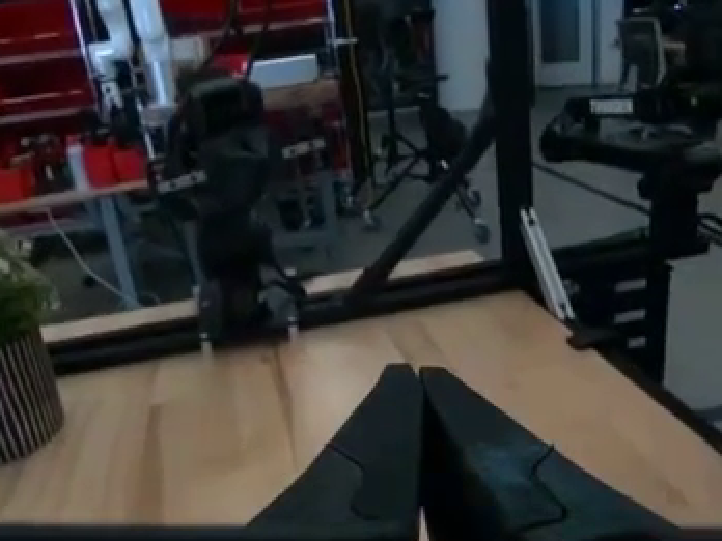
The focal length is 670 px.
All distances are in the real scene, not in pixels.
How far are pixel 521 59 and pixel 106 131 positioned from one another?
2.300 meters

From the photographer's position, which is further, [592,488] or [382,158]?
[382,158]

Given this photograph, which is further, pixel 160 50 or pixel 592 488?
pixel 160 50

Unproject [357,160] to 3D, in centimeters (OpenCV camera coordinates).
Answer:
(-1.7, -62.5, 385.9)

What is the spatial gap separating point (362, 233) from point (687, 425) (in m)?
3.048

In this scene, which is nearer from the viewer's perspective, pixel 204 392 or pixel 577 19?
pixel 204 392

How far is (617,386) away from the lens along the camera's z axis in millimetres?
642

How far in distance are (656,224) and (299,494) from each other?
95.0 centimetres

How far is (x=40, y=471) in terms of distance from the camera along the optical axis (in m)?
0.624

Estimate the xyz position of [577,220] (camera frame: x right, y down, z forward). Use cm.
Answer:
(108.3, -24.7, 335.0)

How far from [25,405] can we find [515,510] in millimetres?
680

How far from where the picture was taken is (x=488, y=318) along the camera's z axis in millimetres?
818

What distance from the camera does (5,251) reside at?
2.059 feet

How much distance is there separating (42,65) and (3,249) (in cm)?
345.4

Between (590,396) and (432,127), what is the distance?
327.4cm

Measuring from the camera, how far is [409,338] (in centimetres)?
78.8

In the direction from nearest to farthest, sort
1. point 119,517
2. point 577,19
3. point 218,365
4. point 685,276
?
point 119,517
point 218,365
point 685,276
point 577,19

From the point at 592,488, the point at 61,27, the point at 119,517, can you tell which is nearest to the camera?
the point at 592,488

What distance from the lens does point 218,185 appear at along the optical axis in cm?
62.9

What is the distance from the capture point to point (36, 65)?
3.605 meters

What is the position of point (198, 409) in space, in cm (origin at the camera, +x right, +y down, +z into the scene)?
(-16.9, 14.5, 69.6)

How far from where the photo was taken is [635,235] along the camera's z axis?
948 mm

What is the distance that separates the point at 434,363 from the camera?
2.383 feet
